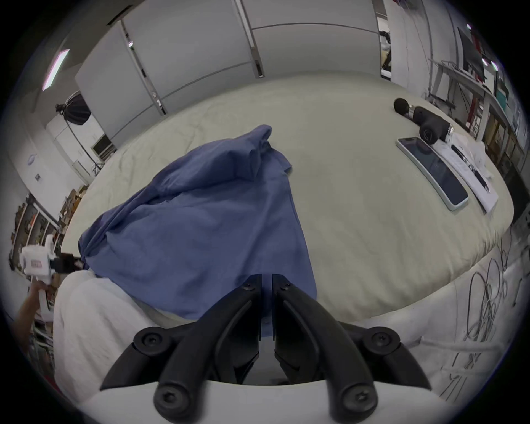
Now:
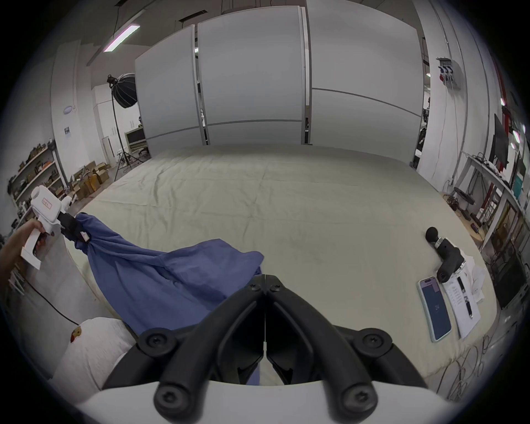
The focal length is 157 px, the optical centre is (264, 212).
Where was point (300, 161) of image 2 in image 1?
[248, 88]
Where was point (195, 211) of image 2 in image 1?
[149, 157]
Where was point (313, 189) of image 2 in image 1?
[257, 98]
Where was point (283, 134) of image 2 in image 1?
[236, 80]
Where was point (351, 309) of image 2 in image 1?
[308, 169]
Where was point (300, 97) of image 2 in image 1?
[242, 42]
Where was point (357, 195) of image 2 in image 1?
[306, 91]
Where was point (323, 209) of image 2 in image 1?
[266, 106]
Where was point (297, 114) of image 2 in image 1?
[244, 57]
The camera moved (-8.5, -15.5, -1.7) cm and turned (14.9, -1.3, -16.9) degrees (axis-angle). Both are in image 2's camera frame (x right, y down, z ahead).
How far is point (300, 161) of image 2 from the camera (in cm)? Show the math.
In image 1: (248, 88)
Lens distortion: too large to triangulate
Estimated depth ≈ 70.5 cm
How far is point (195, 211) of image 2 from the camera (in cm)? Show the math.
In image 1: (149, 157)
Lens distortion: too large to triangulate
Estimated depth ≈ 44.1 cm
